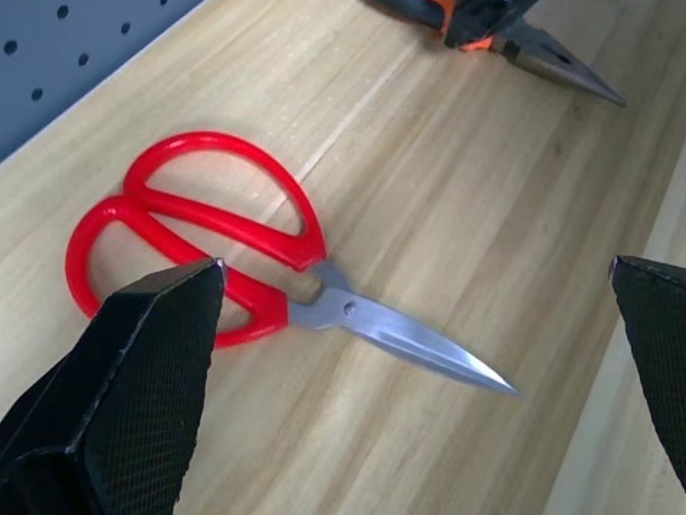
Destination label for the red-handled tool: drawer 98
Q1. In this photo, does the spot at pixel (x=222, y=384) lie less than 33 cm from the point the shot was taken from? True or false?
A1. True.

Q2. Is the scissors at (x=230, y=223) less than 46 cm away from where the picture was taken? True or false?
A2. True.

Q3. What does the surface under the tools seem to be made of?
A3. It seems to be made of wood.

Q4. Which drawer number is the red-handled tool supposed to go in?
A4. It should go in drawer 98.

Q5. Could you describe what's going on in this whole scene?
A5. A pair of scissors with red handles lies closed on a light wooden surface, between two black gripper fingers. Near the top is part of a pliers-like tool with black and orange handles, and a blue-grey panel with round holes shows in the upper left corner.

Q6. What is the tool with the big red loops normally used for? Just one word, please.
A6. Cutting

